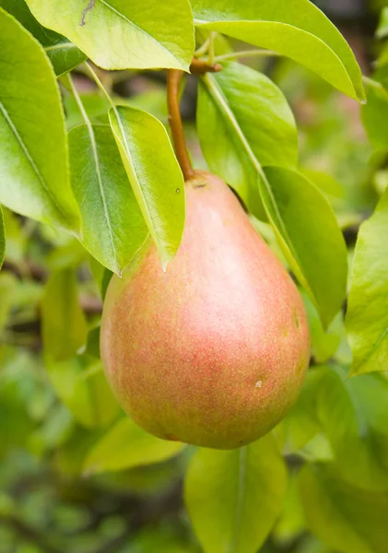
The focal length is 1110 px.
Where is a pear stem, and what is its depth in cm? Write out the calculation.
Position in the image: (176, 111)
Edges: (184, 179), (193, 58)
Span in the image = sqrt((193 - 184)**2 + (179 - 58)**2) = 121 px
Actual span ~ 4.2 cm
Depth = focal length * actual span / span in the image = 1110 * 4.2 / 121 = 38.5 cm
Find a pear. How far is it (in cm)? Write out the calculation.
Position in the image: (205, 329)
Edges: (200, 445), (214, 177)
Span in the image = sqrt((214 - 200)**2 + (445 - 177)**2) = 268 px
Actual span ~ 8.5 cm
Depth = focal length * actual span / span in the image = 1110 * 8.5 / 268 = 35.2 cm
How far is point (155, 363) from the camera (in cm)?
34.5
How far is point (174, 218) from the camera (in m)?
0.333
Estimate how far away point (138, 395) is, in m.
0.351
